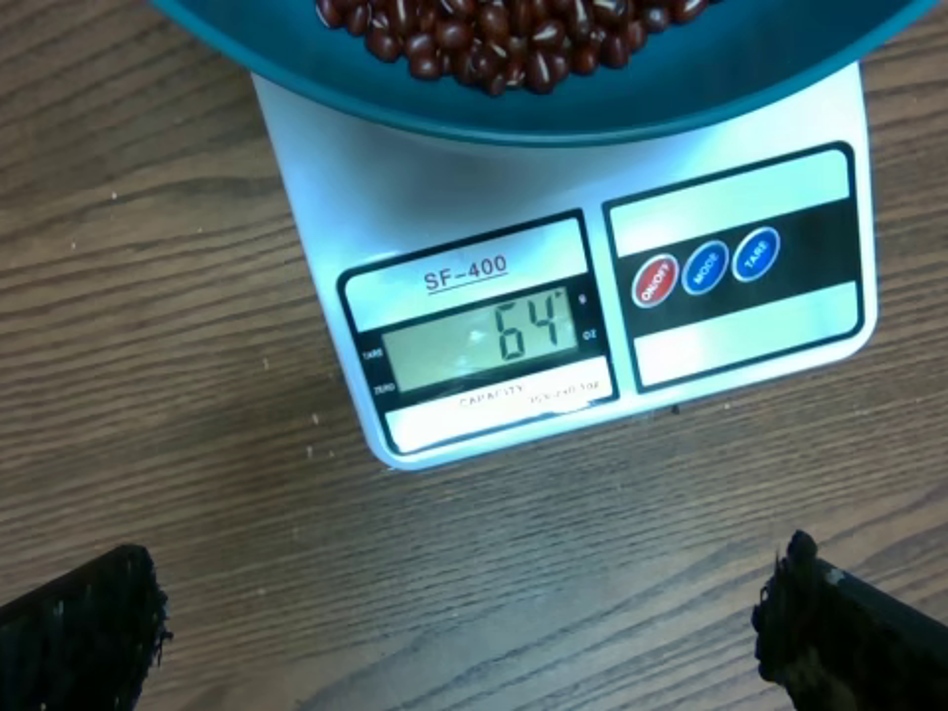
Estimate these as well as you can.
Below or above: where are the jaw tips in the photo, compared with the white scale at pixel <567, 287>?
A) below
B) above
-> A)
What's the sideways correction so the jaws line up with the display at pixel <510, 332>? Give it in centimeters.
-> Right 1.0 cm.
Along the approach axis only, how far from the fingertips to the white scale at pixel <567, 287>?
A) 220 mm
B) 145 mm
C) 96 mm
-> C)
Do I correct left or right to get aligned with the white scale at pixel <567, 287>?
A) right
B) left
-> A)
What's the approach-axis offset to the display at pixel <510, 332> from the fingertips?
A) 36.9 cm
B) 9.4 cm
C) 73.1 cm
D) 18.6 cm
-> B)
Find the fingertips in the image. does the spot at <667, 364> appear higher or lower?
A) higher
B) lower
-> A)
